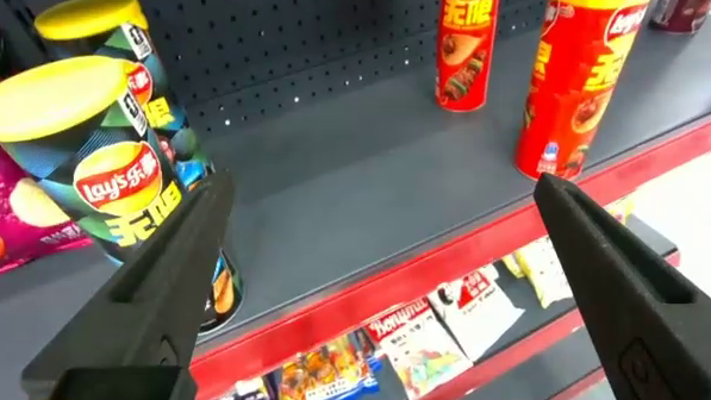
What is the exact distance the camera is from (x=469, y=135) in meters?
0.459

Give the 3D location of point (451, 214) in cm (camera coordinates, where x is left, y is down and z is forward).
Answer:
(-9.4, 1.5, 37.3)

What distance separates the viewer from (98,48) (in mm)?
289

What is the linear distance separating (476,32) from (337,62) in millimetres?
195

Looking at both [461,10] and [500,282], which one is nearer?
[461,10]

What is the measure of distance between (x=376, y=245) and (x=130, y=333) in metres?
0.293

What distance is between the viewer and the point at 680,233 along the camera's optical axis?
4.569 ft

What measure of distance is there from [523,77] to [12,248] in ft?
2.042

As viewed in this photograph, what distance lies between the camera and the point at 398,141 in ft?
1.538

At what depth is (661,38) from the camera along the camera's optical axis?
0.559m

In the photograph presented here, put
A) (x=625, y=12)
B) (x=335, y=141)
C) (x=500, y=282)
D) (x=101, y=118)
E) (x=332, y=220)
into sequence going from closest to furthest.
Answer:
(x=101, y=118)
(x=625, y=12)
(x=332, y=220)
(x=335, y=141)
(x=500, y=282)

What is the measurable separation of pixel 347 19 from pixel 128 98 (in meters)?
0.370

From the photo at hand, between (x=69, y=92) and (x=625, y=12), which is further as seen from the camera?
(x=625, y=12)

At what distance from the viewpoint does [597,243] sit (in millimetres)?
97

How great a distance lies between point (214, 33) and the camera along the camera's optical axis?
0.460m

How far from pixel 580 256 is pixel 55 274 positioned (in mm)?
467

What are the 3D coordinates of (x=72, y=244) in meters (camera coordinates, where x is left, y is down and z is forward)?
(0.295, 0.047, 0.407)

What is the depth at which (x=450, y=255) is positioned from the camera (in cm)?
34.9

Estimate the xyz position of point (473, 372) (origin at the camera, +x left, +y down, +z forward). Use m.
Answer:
(-0.208, 0.301, 0.673)

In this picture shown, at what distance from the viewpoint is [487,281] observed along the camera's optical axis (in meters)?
0.736

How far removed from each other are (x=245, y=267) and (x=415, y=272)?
0.509ft

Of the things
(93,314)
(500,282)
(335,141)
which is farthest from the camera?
(500,282)
